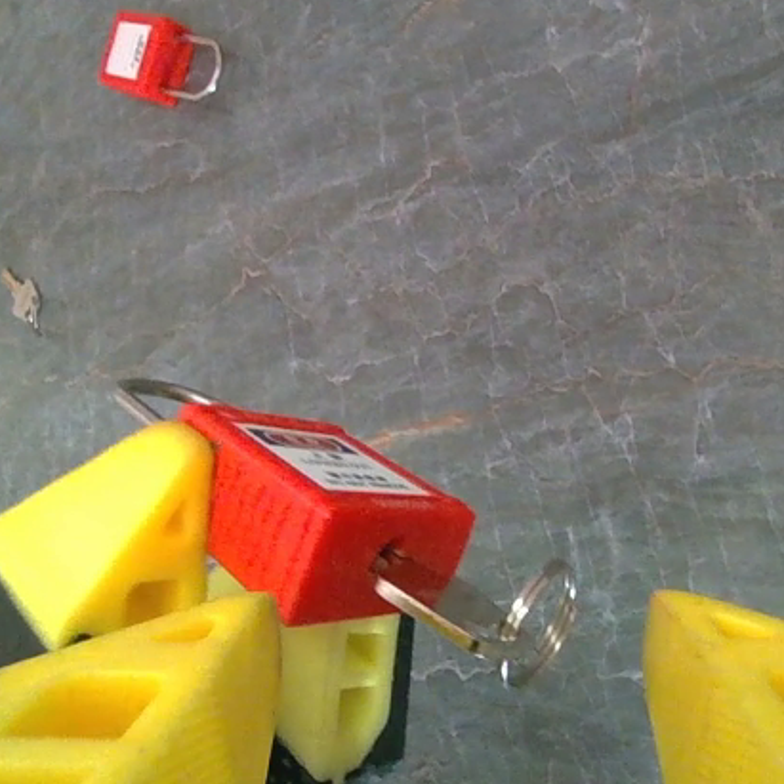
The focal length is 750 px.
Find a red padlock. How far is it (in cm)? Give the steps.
Position in the image: (149, 52)
Edges: (151, 99), (174, 21)
Size in the image = √((174 - 151)² + (99 - 21)²) = 81 px
Physical size ≈ 4.0 cm
Depth = focal length × physical size / size in the image = 750 × 4.0 / 81 = 37.0 cm
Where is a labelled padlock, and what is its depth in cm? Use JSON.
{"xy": [327, 525], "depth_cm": 11.0}
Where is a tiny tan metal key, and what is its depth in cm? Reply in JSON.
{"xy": [25, 296], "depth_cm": 43.8}
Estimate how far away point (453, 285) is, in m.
0.272
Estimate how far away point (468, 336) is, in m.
0.266
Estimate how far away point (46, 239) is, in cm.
43.5
